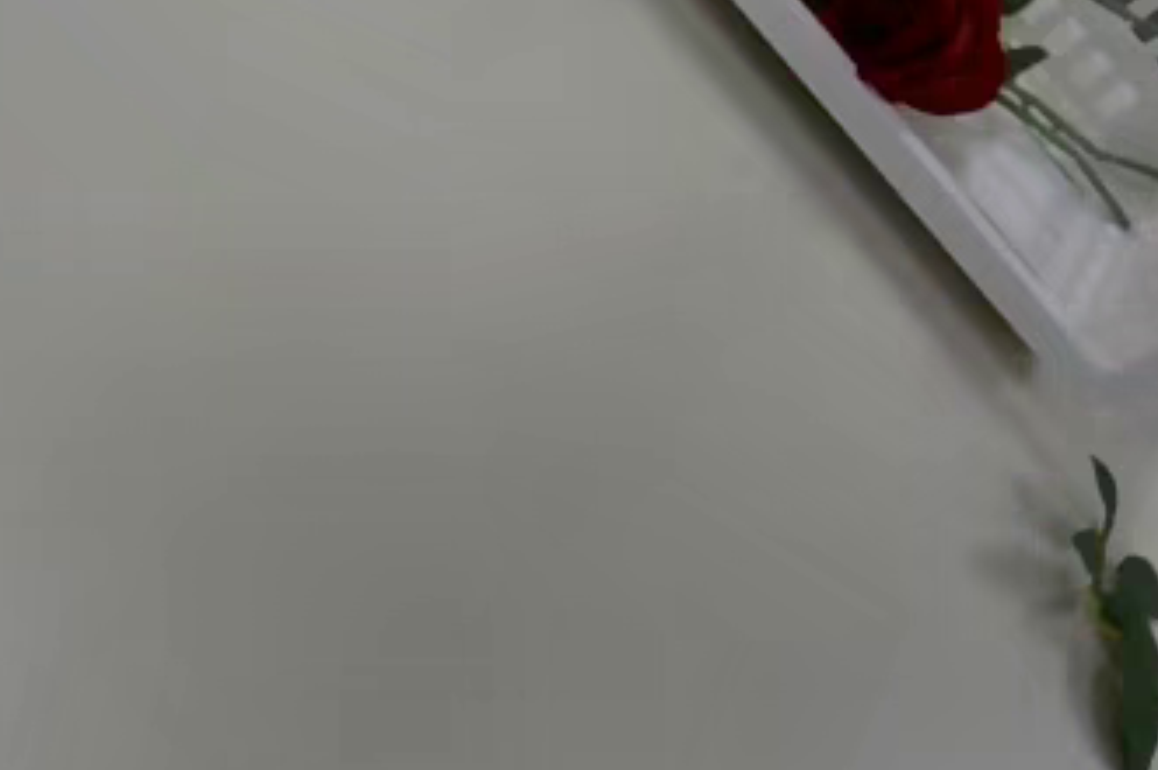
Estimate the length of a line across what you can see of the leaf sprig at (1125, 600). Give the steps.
True span: about 14.6 cm
Opposite edges: (1095, 459), (1157, 750)
Apparent span = sqrt((1157 - 1095)^2 + (750 - 459)^2) = 298 px
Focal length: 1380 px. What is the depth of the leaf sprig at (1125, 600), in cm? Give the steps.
Distance = focal length * true span / apparent span = 1380 * 14.6 / 298 = 67.6 cm
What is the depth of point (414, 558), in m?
0.456
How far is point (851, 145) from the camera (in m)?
0.705
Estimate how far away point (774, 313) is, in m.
0.612
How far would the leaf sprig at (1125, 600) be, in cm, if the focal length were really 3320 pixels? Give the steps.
Distance = focal length * true span / apparent span = 3320 * 14.6 / 298 = 162.7 cm
